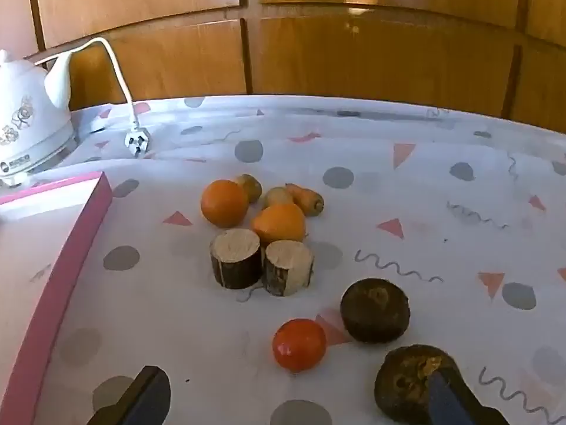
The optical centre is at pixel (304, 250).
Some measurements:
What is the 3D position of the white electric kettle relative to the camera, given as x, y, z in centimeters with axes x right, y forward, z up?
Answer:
(-36.7, 36.2, 18.9)
